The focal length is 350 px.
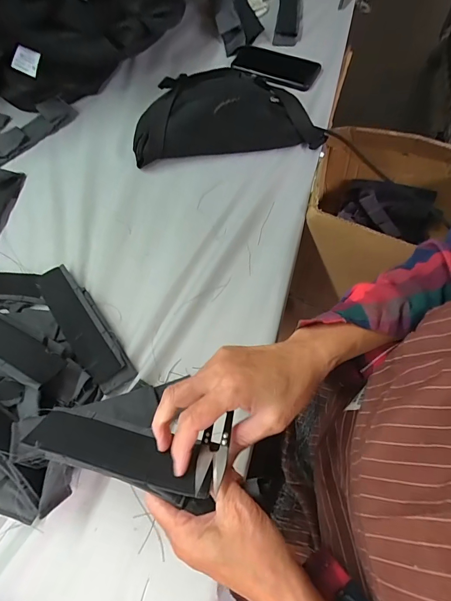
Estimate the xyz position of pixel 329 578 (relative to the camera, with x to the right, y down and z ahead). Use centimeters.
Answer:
(9.9, 26.3, 33.1)

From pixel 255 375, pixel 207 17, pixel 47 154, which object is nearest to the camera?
pixel 255 375

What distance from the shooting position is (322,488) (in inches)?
14.60

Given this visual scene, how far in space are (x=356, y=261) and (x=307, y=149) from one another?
0.206 metres

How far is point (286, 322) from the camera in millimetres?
702

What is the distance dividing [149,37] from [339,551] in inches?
30.20

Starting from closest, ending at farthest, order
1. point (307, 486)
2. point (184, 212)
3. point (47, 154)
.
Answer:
point (307, 486)
point (184, 212)
point (47, 154)

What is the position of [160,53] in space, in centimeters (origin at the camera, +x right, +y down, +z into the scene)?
(-12.7, -48.5, 68.7)

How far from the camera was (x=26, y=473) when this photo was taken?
345mm

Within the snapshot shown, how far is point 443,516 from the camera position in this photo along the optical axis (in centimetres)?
17.9

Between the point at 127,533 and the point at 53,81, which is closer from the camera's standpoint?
the point at 127,533

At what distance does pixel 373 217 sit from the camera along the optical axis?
0.994 meters

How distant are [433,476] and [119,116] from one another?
664 mm

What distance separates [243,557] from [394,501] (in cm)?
10.3

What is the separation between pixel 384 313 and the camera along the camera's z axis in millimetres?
317

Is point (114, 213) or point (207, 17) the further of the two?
point (207, 17)

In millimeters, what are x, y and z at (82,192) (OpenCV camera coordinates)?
(-238, -181, 584)

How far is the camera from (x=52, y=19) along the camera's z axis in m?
0.528

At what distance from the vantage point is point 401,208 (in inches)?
39.51

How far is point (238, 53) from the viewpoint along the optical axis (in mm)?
662

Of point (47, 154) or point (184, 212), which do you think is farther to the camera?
point (47, 154)

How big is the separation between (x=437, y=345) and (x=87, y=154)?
1.993 ft

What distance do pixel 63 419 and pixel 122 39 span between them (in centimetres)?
58.7
